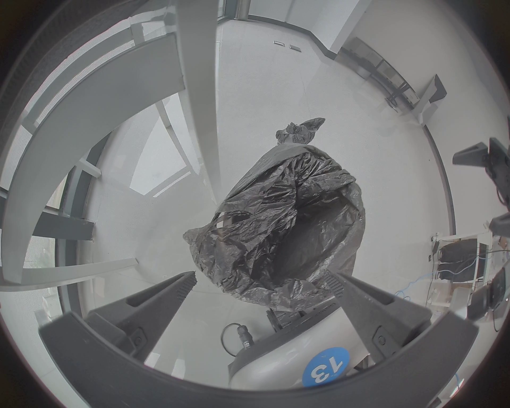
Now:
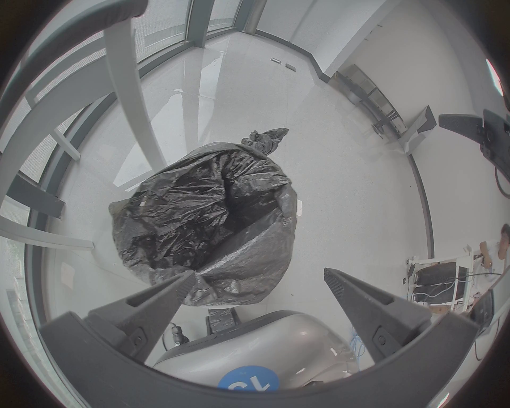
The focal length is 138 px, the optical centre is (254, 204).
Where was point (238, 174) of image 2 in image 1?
[307, 176]
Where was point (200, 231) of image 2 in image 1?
[273, 236]
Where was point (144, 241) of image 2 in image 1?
[240, 262]
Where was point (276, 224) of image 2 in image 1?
[357, 223]
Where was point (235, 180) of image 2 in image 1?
[304, 181]
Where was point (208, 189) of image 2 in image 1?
[283, 195]
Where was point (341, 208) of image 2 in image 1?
[370, 189]
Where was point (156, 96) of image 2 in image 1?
[168, 97]
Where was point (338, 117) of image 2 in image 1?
[352, 95]
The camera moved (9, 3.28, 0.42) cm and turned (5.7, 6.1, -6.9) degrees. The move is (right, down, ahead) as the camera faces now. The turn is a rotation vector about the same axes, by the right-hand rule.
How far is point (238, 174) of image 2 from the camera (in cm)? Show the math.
Same point in image 1: (307, 176)
Lens distortion: small
Without the rotation = (307, 176) rotated by (-5.7, -6.1, 6.9) degrees = (292, 196)
Shift in x = 292 - 238 = 54 px
Pixels from centre = 292 - 254 = 38 px
Depth = (focal length * move right - pixels from centre * move ahead) / shift = (138 * 9 - 38 * 0.42) / 54 = (1242 - 15.96) / 54 = 1226.04 / 54 = 22.7 cm
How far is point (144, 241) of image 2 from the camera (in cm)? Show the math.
Same point in image 1: (240, 262)
Lens distortion: too large to triangulate
Depth by eye: about 13.3 cm
